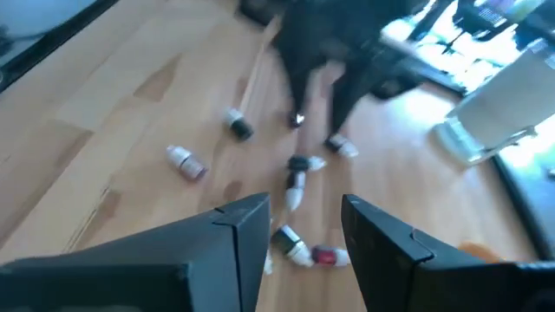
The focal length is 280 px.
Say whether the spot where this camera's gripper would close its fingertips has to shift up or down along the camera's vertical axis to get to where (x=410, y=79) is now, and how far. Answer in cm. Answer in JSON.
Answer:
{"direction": "up", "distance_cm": 9.4}

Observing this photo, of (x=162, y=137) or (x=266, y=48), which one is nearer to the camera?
(x=162, y=137)

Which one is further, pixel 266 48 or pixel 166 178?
pixel 266 48

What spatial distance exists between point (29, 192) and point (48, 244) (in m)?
0.052

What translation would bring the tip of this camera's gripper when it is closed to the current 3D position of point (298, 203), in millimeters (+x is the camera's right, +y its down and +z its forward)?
(7, 33, 209)

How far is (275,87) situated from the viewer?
44.3 centimetres

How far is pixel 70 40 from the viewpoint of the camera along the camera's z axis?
34.4cm

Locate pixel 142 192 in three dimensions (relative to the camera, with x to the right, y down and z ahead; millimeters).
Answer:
(-136, 34, 271)

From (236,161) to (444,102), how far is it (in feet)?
1.763

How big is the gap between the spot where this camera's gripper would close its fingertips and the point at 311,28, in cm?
16.3

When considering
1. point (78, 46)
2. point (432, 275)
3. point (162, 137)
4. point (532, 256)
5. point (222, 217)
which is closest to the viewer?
point (432, 275)

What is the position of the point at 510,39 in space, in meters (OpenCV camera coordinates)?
(2.046, -1.062, 2.504)

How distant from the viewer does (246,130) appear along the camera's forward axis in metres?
0.347

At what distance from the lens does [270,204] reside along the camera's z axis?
0.317 m

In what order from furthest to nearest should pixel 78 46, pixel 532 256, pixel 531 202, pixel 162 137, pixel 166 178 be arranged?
pixel 531 202 → pixel 532 256 → pixel 78 46 → pixel 162 137 → pixel 166 178

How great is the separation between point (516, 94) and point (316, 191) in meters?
0.347

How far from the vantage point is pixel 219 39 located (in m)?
0.461

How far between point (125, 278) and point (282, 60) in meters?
0.237

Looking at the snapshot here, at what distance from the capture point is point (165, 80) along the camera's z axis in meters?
0.365

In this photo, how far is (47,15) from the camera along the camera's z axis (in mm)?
353

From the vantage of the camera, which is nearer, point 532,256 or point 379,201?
point 379,201

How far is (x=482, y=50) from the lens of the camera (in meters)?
2.701

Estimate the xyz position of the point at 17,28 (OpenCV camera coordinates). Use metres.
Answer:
(-0.306, -0.149, 0.322)

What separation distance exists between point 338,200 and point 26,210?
309mm

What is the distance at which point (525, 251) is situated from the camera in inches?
17.19

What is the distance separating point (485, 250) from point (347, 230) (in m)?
0.268

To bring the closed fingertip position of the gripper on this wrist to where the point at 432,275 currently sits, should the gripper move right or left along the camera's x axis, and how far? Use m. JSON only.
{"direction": "right", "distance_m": 0.018}
